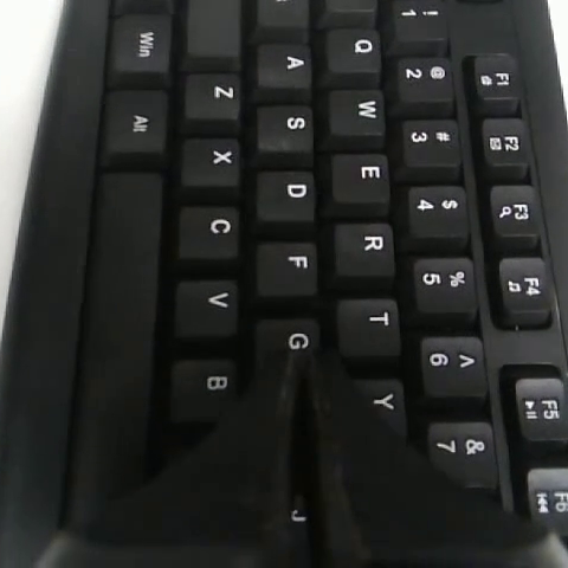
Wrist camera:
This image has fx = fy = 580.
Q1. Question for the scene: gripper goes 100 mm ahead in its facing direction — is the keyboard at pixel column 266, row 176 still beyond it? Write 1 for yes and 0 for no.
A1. 0

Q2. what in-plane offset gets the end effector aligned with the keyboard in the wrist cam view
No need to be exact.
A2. left: 8 mm; up: 42 mm

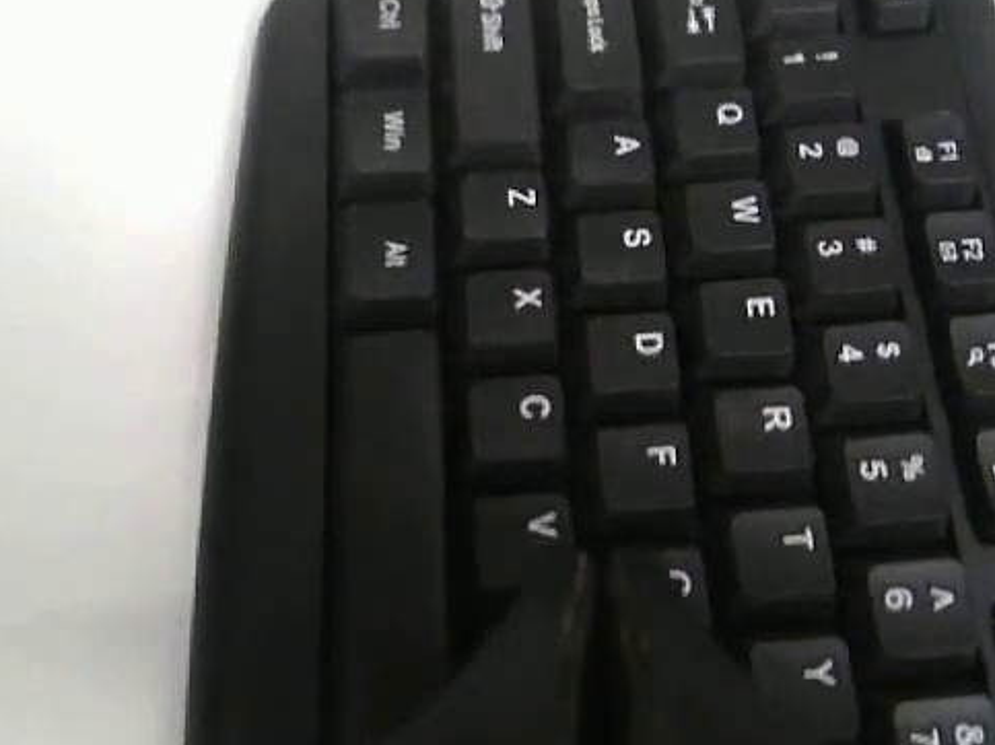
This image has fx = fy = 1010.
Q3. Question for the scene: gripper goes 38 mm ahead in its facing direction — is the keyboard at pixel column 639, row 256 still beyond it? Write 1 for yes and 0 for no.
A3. 1

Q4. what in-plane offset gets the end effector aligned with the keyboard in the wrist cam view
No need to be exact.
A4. right: 8 mm; up: 36 mm

